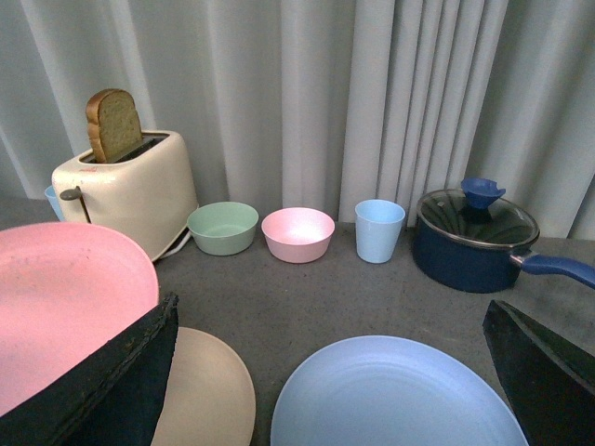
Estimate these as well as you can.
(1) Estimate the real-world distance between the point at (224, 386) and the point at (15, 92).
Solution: 25.7 inches
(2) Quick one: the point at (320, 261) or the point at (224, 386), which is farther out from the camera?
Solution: The point at (320, 261)
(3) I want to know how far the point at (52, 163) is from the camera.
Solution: 29.0 inches
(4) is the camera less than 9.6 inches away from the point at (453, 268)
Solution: No
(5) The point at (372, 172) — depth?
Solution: 24.6 inches
